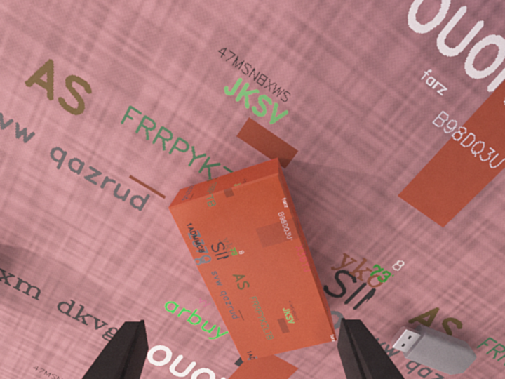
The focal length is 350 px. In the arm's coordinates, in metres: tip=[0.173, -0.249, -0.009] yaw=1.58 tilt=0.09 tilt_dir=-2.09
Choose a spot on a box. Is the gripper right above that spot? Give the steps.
Box: at (255, 260)
Going straight down, the gripper lands at: (248, 284)
Gap right in the picture ≈ 0.003 m
Gap up in the picture ≈ 0.013 m
Picture right, in the arm's axes = (cos(yaw), sin(yaw)) = (cos(1.58), sin(1.58)) = (-0.009, 1.000)
Picture up, in the arm's axes = (-sin(yaw), cos(yaw)) = (-1.000, -0.009)
Move = gap right × picture right + gap up × picture up = 0.003 × (-0.009, 1.000) + 0.013 × (-1.000, -0.009) = (-0.013, 0.003) m
New position = tip + move = (0.173, -0.249) + (-0.013, 0.003) = (0.160, -0.246) m
Length of the move = √((-0.013)² + 0.003²) = 0.013 m
Lined up (within 0.02 m)? 0.013 < 0.02, so yes
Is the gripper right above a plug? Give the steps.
Plug: at (434, 349)
Going straight down, the gripper lands at: (248, 284)
Gap right in the picture ≈ 0.100 m
Gap up in the picture ≈ -0.048 m
Picture right, in the arm's axes = (cos(yaw), sin(yaw)) = (cos(1.58), sin(1.58)) = (-0.009, 1.000)
Picture up, in the arm's axes = (-sin(yaw), cos(yaw)) = (-1.000, -0.009)
Move = gap right × picture right + gap up × picture up = 0.100 × (-0.009, 1.000) + (-0.048) × (-1.000, -0.009) = (0.047, 0.100) m
New position = tip + move = (0.173, -0.249) + (0.047, 0.100) = (0.220, -0.149) m
Length of the move = √(0.047² + 0.100²) = 0.110 m
Lined up (within 0.02 m)? 0.110 ≥ 0.02, so no
